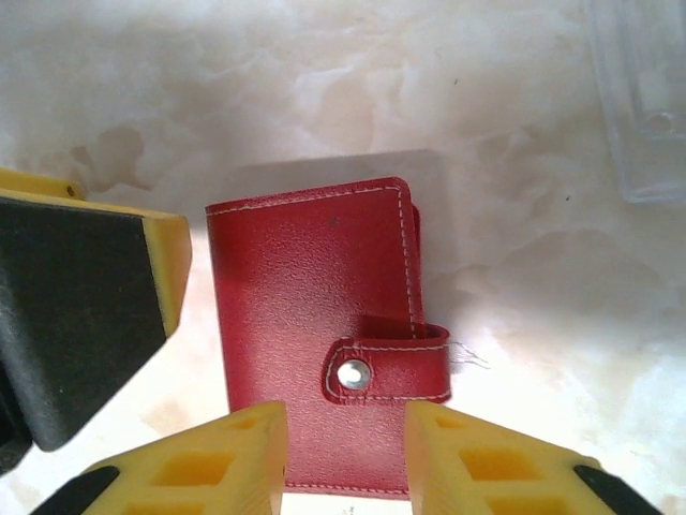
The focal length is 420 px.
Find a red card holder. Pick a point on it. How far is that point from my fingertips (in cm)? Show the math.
Where the fingertips would meet: at (346, 421), depth ~ 9.3 cm
Red card holder: at (317, 281), depth ~ 13.2 cm
Ahead = object depth - fingertip depth = 13.2 - 9.3 = 3.9 cm
Right of the fingertips ~ -0.9 cm
Down from the fingertips ~ -2.9 cm
Straight-line distance = sqrt(ahead**2 + right**2 + down**2) = sqrt(3.9**2 + (-0.9)**2 + (-2.9)**2) = 4.9 cm
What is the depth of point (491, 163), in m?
0.130
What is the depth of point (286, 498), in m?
0.172
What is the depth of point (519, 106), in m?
0.126
